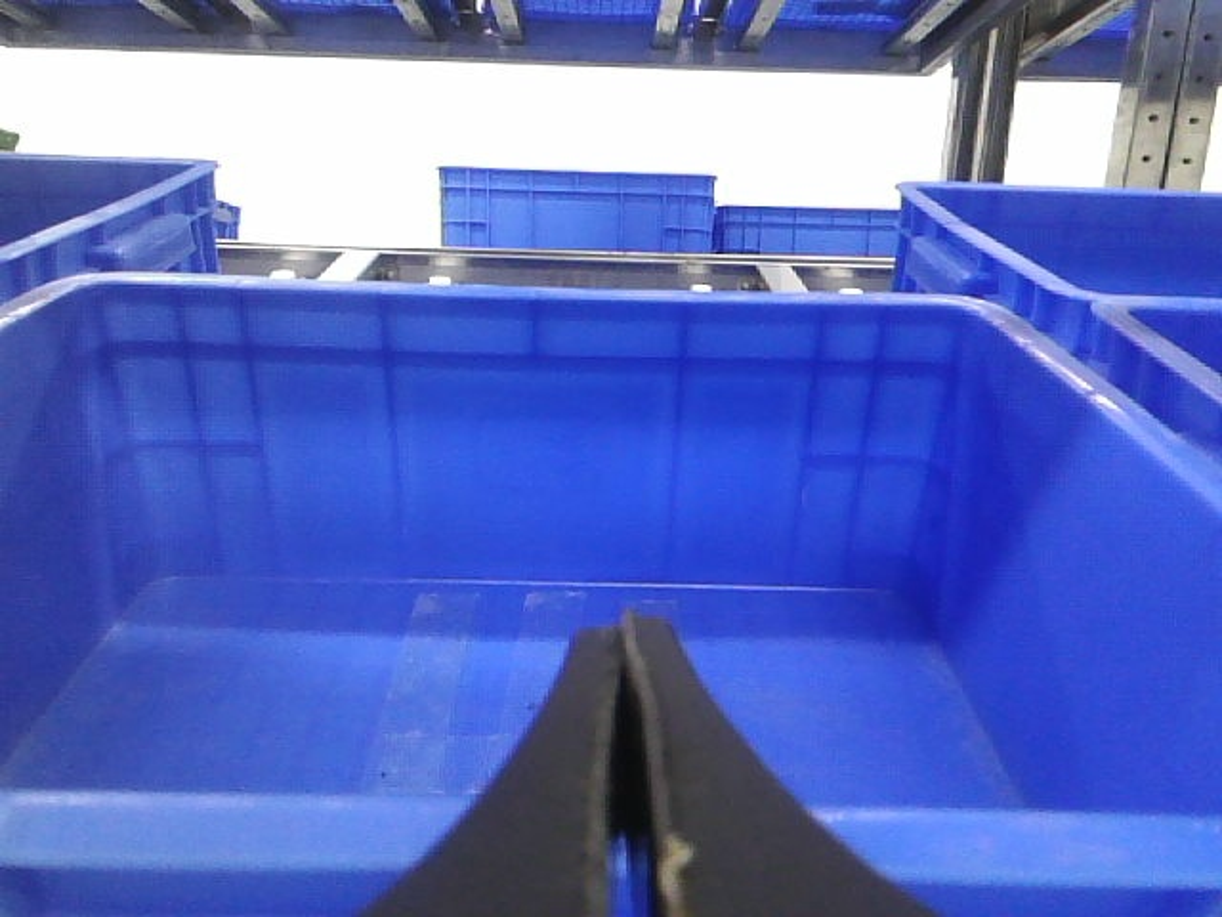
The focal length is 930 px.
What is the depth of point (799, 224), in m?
1.186
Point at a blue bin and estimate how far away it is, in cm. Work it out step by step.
Pixel: (493, 209)
Opposite edges: (442, 206), (713, 215)
Apparent size = √((713 − 442)² + (215 − 206)²) = 271 px
Actual size ≈ 30.9 cm
Distance = focal length × actual size ÷ apparent size = 930 × 30.9 ÷ 271 = 106.0 cm
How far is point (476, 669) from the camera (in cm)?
41.1
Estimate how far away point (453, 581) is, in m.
0.465
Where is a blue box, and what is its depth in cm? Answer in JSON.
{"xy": [163, 209], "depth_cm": 58.2}
